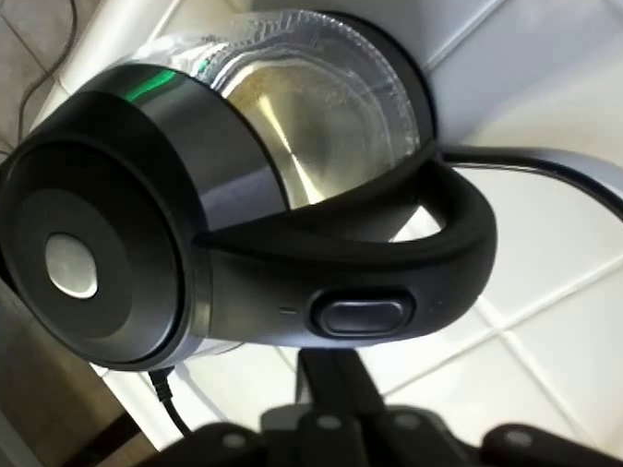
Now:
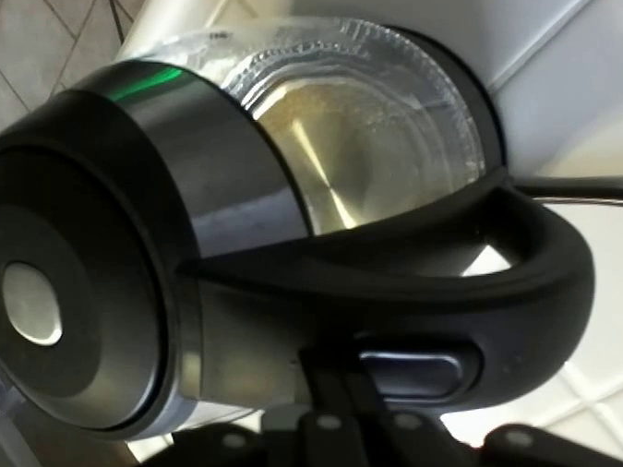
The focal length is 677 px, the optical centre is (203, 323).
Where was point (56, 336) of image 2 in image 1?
[92, 291]
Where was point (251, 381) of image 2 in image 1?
[248, 323]
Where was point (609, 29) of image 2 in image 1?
[520, 24]
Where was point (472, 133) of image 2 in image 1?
[409, 113]
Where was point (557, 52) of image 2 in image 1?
[479, 41]
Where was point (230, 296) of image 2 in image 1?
[233, 261]
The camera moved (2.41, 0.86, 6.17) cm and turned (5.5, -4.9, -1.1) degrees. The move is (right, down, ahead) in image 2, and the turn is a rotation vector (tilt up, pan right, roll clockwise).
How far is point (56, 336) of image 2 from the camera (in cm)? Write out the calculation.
Match in image 1: (92, 291)
Lens distortion: small
With the camera's turn undone = (92, 291) rotated by (-5.5, 4.9, 1.1) degrees = (151, 355)
Parallax in x = 151 − 56 = 95 px
Pixels from centre = 151 − 203 = -52 px
Depth = (focal length × move right − pixels from centre × move ahead) / parallax = (677 × 2.41 − (-52) × 6.17) / 95 = (1631.57 − (-320.84)) / 95 = 1952.41 / 95 = 20.6 cm
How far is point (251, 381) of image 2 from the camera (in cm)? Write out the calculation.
Match in image 1: (248, 323)
Lens distortion: small
With the camera's turn undone = (248, 323) rotated by (-5.5, 4.9, 1.1) degrees = (306, 390)
Parallax in x = 306 − 251 = 55 px
Pixels from centre = 306 − 203 = 103 px
Depth = (focal length × move right − pixels from centre × move ahead) / parallax = (677 × 2.41 − 103 × 6.17) / 55 = (1631.57 − 635.51) / 55 = 996.06 / 55 = 18.1 cm
